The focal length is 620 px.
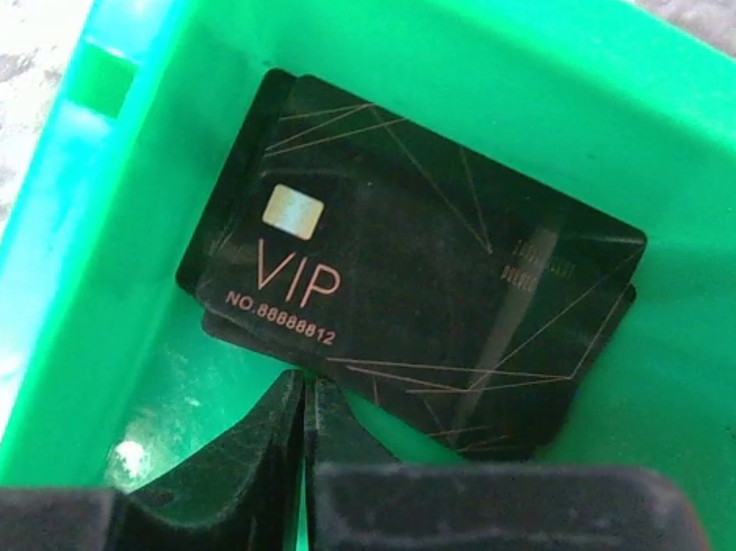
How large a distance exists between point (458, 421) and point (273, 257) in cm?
5.6

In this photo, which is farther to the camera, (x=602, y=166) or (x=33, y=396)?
(x=602, y=166)

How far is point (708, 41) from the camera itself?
16.2 cm

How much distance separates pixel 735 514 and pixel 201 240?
11.2 cm

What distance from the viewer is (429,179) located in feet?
0.440

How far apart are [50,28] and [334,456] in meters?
0.120

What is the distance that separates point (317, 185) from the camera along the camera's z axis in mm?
131

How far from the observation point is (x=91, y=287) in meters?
0.078

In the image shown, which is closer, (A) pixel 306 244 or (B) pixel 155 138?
(B) pixel 155 138

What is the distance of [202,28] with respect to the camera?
0.078 m

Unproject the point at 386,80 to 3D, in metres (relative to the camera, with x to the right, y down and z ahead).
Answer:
(0.003, -0.035, 0.112)

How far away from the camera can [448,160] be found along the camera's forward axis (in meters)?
0.134

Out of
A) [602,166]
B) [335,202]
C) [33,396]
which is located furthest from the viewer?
[335,202]

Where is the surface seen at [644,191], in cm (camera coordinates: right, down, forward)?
(4.8, -1.4, 11.1)

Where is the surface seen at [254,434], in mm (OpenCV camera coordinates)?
(-19, 26, 99)

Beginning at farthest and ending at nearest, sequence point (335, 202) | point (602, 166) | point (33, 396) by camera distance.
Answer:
1. point (335, 202)
2. point (602, 166)
3. point (33, 396)

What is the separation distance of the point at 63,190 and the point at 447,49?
5.3 cm

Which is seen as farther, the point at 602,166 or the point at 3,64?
the point at 3,64

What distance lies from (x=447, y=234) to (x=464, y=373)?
32mm

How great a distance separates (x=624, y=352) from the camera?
0.451 feet

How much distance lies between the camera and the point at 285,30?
4.19 inches

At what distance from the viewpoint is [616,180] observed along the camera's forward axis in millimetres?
112

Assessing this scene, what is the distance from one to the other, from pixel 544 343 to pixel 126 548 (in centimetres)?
12.1
